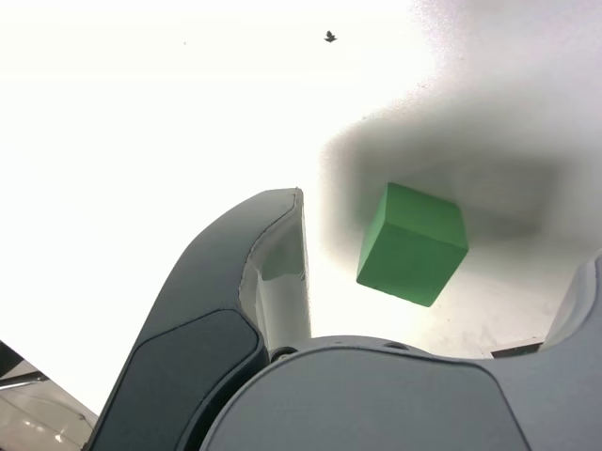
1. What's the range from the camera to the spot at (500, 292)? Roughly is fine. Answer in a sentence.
From where the picture was taken, the spot at (500, 292) is about 22 centimeters away.
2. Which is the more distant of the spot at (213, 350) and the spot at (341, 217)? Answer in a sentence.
From the camera's viewpoint, the farther of the spot at (213, 350) and the spot at (341, 217) is the spot at (341, 217).
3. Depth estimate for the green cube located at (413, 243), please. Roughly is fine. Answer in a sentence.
The distance from the camera to the green cube located at (413, 243) comes out to 17 centimeters.
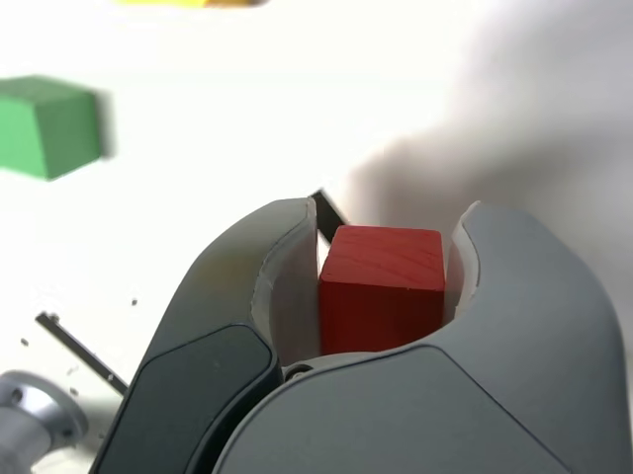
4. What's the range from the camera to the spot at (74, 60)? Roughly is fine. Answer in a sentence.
From where the picture was taken, the spot at (74, 60) is about 21 centimeters away.
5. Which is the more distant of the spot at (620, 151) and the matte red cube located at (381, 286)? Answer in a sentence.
From the camera's viewpoint, the farther of the spot at (620, 151) and the matte red cube located at (381, 286) is the spot at (620, 151).
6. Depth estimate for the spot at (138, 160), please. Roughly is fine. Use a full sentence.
The distance from the camera to the spot at (138, 160) comes out to 23 centimeters.
